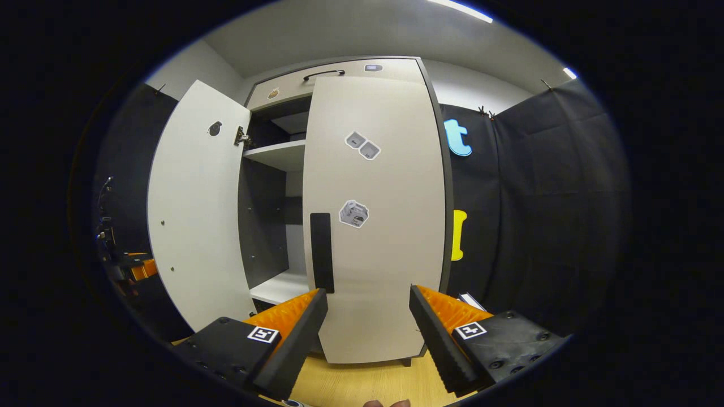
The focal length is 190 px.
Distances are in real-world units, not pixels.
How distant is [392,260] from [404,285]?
0.06 m

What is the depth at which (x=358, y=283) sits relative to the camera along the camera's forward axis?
30.3 centimetres

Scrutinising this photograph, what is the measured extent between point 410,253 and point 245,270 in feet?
1.44

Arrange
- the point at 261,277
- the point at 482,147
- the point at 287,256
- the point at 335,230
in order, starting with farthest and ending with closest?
the point at 482,147, the point at 287,256, the point at 261,277, the point at 335,230

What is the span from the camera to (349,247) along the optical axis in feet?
0.99

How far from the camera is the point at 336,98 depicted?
0.31 meters

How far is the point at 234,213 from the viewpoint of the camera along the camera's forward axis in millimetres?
380

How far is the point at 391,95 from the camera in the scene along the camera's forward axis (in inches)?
12.29

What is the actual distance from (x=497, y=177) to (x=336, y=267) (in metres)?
1.12

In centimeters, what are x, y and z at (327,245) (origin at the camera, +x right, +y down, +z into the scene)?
(-5.6, 6.6, 27.5)

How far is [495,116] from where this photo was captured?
0.86 m

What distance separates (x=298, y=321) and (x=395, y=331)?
0.34 m

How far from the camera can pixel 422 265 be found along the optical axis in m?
0.30

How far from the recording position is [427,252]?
30.3 centimetres

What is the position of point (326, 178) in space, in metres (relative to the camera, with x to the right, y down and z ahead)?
(-0.063, -0.057, 0.303)

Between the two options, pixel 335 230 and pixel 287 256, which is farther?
pixel 287 256

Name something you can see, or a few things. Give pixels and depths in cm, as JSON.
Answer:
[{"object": "white cabinet", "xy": [339, 70], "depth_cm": 35.0}, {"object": "black handle", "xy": [320, 251], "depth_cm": 27.5}]

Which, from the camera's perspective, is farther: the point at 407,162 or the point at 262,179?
the point at 262,179
